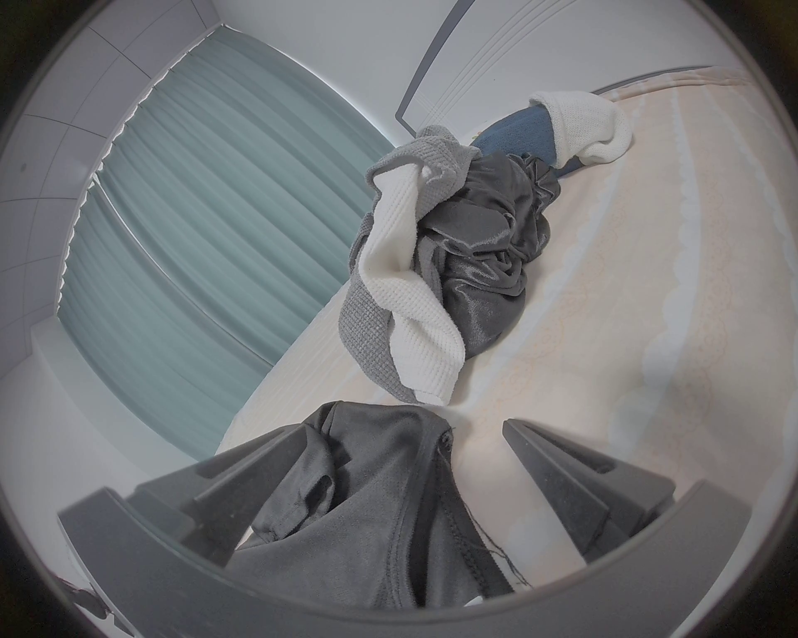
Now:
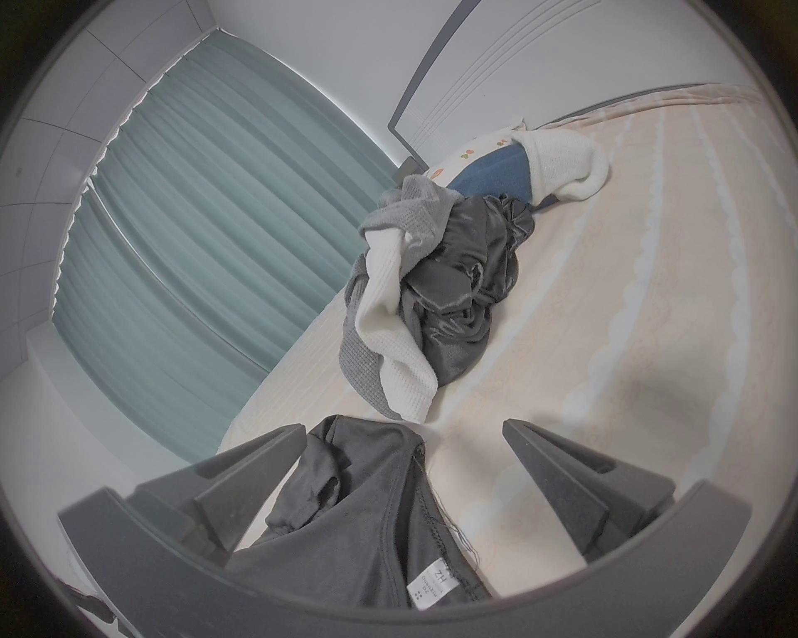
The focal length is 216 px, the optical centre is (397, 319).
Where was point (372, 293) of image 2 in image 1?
[382, 228]
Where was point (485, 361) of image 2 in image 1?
[525, 323]
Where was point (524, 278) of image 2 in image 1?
[558, 233]
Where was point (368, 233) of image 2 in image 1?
[378, 177]
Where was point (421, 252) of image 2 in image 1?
[442, 190]
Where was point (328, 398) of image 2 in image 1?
[330, 384]
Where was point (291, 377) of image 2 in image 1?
[294, 368]
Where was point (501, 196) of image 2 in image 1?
[524, 155]
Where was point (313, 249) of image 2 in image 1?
[320, 241]
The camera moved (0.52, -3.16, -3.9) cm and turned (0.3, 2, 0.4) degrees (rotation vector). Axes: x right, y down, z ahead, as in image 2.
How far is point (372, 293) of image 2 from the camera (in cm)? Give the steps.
Same point in image 1: (382, 228)
Lens distortion: small
With the camera's turn undone = (382, 228) rotated by (-0.3, -2, -0.4) degrees = (374, 229)
Disparity in y = 229 - 293 = -64 px
Pixels from centre = 229 - 319 = -90 px
Depth = (focal length * move down - pixels from centre * move ahead) / disparity = (216 * (-3.16) - (-90) * (-3.9)) / (-64) = (-682.56 - 351) / (-64) = -1033.56 / (-64) = 16.1 cm
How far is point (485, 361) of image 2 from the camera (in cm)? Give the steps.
Same point in image 1: (525, 323)
Lens distortion: too large to triangulate
Depth: about 16.6 cm
